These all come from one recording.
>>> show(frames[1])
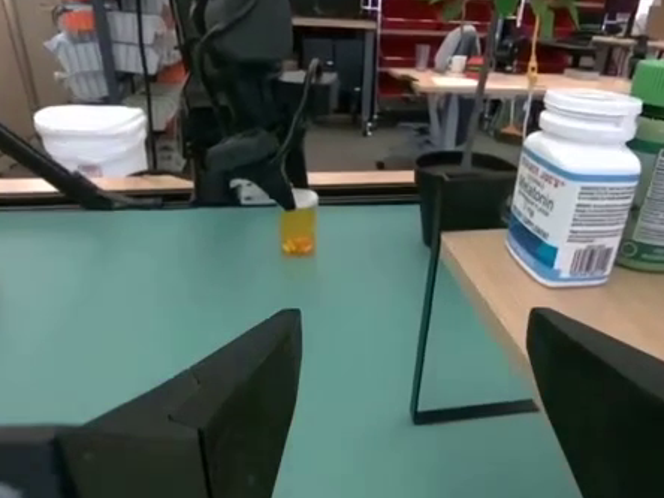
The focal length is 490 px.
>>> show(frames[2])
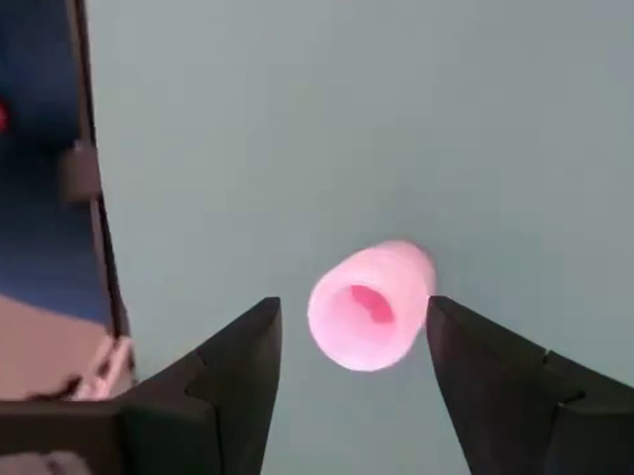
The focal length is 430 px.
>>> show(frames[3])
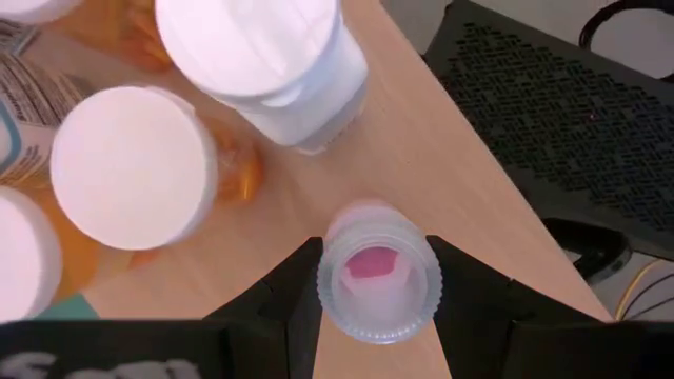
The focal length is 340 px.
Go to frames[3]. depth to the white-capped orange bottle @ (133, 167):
92 mm.
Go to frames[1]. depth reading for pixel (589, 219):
196 mm.
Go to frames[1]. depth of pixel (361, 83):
3905 mm.
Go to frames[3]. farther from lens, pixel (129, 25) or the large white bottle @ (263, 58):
Pixel (129, 25).
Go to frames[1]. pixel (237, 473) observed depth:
70 mm.
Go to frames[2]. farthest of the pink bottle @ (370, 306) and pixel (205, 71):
Pixel (205, 71).
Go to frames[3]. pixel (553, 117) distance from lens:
620 mm.
